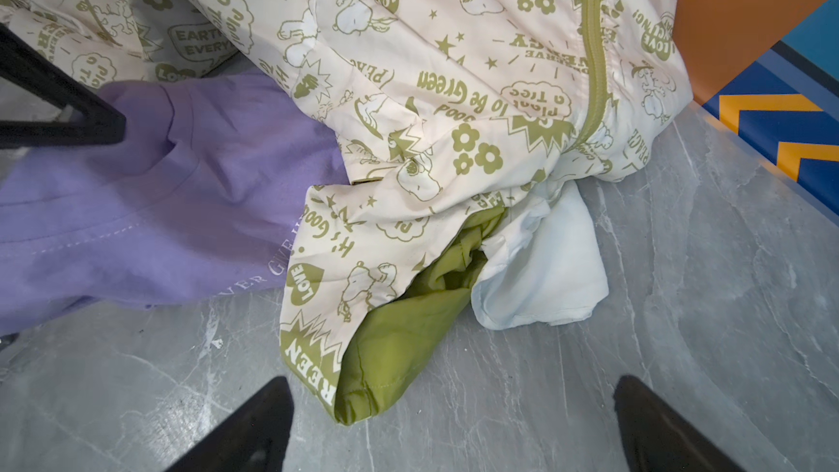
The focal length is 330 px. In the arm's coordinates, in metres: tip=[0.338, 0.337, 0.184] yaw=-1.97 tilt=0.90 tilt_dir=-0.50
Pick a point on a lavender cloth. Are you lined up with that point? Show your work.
Lavender cloth: pixel (159, 218)
Going straight down, the gripper lands at: (422, 374)
Gap right in the picture ≈ -0.172 m
Gap up in the picture ≈ 0.086 m
Picture right, in the arm's axes = (cos(yaw), sin(yaw)) = (cos(-1.97), sin(-1.97)) = (-0.389, -0.921)
Picture up, in the arm's axes = (-sin(yaw), cos(yaw)) = (0.921, -0.389)
Move = gap right × picture right + gap up × picture up = -0.172 × (-0.389, -0.921) + 0.086 × (0.921, -0.389) = (0.146, 0.125) m
New position = tip + move = (0.338, 0.337) + (0.146, 0.125) = (0.484, 0.462) m
Distance to move = √(0.146² + 0.125²) = 0.192 m
Lined up (within 0.02 m)? 0.192 ≥ 0.02, so no
